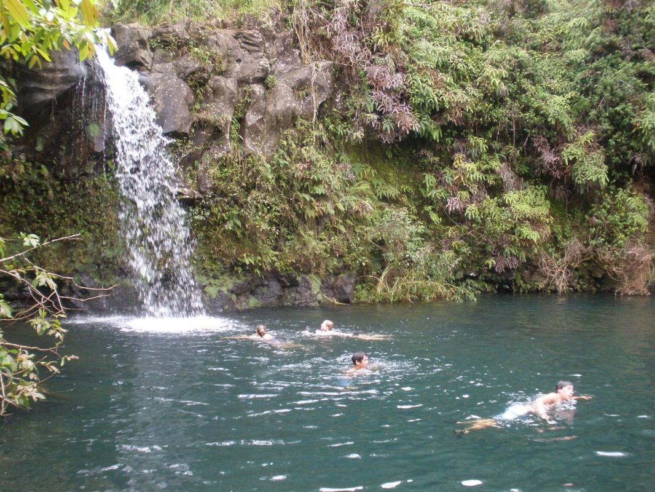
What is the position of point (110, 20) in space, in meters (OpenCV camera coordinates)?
(-6.17, -6.39, 16.03)

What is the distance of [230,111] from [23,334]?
22.8 ft

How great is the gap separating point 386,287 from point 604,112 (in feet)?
30.1

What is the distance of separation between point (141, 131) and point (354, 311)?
6.45 meters

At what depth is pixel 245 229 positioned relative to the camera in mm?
13914

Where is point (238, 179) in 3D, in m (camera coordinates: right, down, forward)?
(-2.19, -1.63, 13.81)

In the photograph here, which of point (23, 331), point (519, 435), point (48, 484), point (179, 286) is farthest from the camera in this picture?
point (179, 286)

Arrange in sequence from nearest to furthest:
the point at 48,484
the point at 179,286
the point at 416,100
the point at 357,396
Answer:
the point at 48,484
the point at 357,396
the point at 179,286
the point at 416,100

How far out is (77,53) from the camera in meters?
11.5

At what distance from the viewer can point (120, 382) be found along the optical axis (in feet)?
23.7

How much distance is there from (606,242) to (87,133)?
1440cm

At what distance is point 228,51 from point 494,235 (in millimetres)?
8835

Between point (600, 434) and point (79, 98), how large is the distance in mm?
11665

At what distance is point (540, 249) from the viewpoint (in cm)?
1652

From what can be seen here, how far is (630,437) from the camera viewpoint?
5.54 meters

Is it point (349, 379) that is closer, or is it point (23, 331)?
point (349, 379)

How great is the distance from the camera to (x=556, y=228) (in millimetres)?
17188

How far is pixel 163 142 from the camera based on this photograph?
13203mm

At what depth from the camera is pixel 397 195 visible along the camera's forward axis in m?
17.0

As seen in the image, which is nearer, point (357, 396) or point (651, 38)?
point (357, 396)

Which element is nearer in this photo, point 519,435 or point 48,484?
point 48,484

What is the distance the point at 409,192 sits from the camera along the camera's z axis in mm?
17203

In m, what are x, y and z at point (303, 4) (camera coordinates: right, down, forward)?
(-0.67, -6.87, 16.09)
